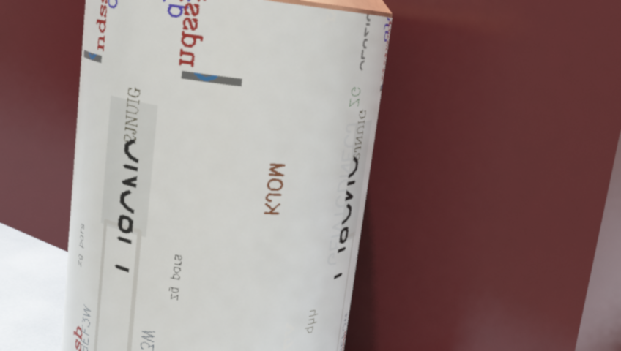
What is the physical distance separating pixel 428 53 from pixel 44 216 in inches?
7.15

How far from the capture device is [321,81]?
17.2 cm

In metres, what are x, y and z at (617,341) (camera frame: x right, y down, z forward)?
(0.091, 0.049, 0.237)

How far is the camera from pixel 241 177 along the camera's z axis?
0.559 feet

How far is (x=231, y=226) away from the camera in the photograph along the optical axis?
0.172 m

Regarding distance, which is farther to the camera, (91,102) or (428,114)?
(428,114)

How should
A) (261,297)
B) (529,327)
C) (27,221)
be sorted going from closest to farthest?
(261,297), (529,327), (27,221)

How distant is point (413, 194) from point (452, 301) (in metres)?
0.031

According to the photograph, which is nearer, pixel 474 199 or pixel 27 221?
pixel 474 199

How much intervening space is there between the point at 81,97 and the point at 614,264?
143 millimetres

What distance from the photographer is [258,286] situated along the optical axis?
177mm

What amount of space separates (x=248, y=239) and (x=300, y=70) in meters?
0.038

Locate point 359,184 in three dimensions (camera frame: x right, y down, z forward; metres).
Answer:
(0.012, 0.002, 0.193)

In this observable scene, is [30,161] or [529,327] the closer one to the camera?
[529,327]

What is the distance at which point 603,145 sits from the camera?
0.191 meters

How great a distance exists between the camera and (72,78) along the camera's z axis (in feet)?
0.999

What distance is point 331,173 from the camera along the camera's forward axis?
181 mm

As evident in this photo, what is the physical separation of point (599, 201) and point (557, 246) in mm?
16

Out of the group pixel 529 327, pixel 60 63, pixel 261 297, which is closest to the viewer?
pixel 261 297

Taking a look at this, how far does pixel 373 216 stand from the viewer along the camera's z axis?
9.08 inches

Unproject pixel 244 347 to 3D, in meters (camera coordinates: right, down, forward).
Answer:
(-0.015, 0.039, 0.179)

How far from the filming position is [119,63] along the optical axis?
172 millimetres

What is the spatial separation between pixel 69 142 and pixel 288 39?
168 millimetres
